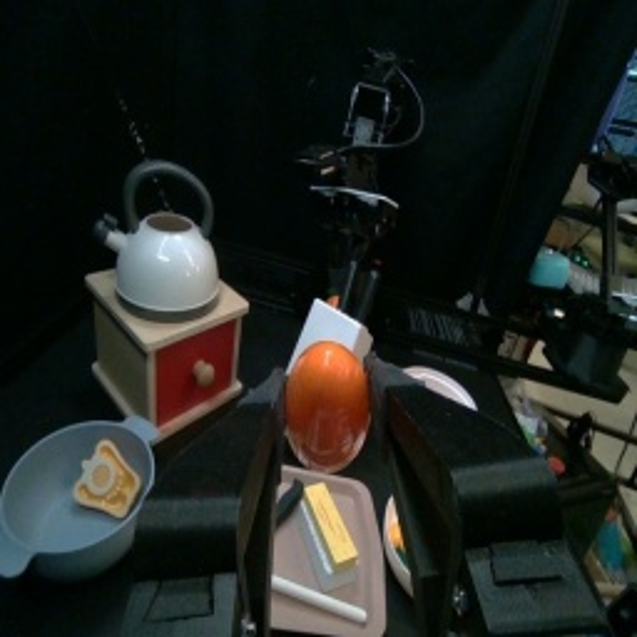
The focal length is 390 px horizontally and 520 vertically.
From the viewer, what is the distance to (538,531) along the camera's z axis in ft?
0.24

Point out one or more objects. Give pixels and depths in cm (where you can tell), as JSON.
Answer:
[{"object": "yellow block", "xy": [327, 536], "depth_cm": 41.2}, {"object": "rounded chunk", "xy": [327, 399]}, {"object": "white kettle", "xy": [167, 257], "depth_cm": 44.8}, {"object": "blue bowl", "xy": [70, 491], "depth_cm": 40.3}, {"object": "red box", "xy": [175, 362], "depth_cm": 47.4}]

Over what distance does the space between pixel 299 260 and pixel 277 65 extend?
0.31 metres

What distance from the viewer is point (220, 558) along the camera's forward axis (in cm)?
7.0

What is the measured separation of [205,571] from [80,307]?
0.70 meters

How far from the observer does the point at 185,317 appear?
18.44 inches

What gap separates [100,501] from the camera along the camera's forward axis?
1.295ft

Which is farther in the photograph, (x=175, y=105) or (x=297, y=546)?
(x=175, y=105)

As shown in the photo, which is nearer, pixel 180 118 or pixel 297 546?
pixel 297 546

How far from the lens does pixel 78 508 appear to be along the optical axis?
1.306ft

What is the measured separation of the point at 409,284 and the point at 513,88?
36.6 centimetres

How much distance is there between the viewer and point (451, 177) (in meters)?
0.82

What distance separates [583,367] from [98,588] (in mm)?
1017

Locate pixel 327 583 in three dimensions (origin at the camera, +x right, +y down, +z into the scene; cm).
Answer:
(0.8, 20.2, 39.8)

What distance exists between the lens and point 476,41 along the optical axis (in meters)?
0.74

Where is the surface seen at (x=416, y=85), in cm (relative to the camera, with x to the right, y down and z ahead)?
(19.4, -35.4, 77.6)

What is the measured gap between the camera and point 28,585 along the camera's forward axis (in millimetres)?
345

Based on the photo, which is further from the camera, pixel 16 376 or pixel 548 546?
pixel 16 376
